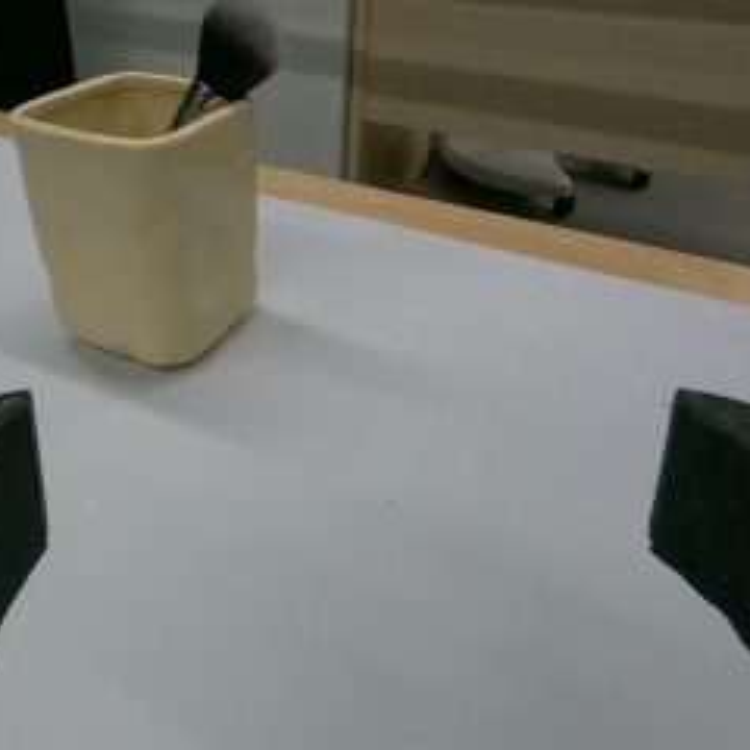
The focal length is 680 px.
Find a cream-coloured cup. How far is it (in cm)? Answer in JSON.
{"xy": [135, 189], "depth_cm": 25.7}
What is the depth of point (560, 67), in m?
1.271
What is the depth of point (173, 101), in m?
0.317
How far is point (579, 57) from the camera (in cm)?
124.6
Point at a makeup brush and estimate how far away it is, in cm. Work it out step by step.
Position in the image: (239, 39)
Endpoints: (197, 62), (260, 81)
Size in pixels = sqrt((260 - 197)^2 + (81 - 62)^2) = 66 px
Physical size ≈ 2.7 cm
Distance = focal length * physical size / size in pixels = 680 * 2.7 / 66 = 27.8 cm
